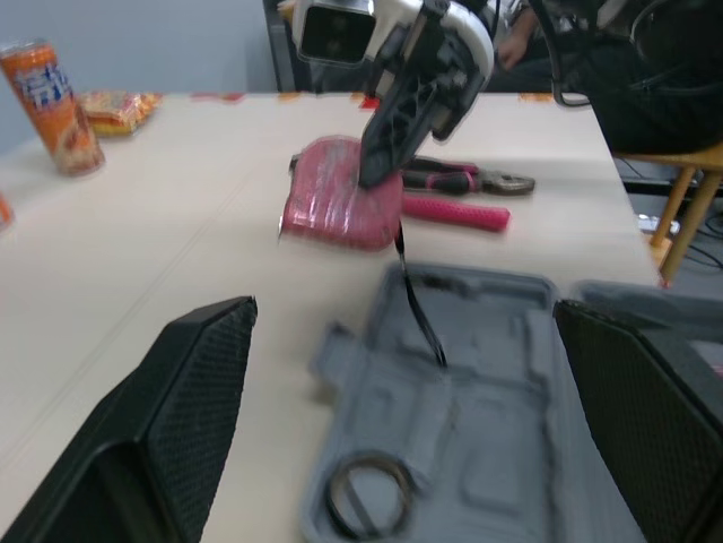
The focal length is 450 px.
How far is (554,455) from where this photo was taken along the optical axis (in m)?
0.223

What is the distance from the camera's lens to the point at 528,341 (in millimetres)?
281

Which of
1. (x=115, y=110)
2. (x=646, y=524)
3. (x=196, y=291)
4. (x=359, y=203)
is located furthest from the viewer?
(x=115, y=110)

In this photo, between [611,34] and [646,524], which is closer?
[646,524]

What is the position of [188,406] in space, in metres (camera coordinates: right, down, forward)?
(-0.027, 0.020, 0.066)

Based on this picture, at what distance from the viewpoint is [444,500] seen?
0.694 ft

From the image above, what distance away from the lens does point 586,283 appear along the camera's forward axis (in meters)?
0.309

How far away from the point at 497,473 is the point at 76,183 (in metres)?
0.563

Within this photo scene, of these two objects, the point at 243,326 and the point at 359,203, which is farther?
the point at 359,203

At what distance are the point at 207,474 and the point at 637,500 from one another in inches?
2.76

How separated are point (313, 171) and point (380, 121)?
0.044 meters

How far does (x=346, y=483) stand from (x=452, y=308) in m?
0.138

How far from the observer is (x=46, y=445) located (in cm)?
25.8

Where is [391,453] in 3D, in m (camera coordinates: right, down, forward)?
(0.012, 0.093, 0.229)

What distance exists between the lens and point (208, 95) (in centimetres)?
75.4

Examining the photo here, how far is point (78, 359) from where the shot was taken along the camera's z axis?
0.310 meters

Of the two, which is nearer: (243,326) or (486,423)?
(243,326)

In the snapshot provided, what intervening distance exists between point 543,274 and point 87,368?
1.100 ft

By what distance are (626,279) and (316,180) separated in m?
0.244

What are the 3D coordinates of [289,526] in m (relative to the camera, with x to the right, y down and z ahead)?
(-0.037, 0.119, 0.207)

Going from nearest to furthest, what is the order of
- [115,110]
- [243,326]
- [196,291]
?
[243,326]
[196,291]
[115,110]

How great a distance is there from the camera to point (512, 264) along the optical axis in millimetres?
352

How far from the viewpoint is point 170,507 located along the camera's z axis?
0.061 m
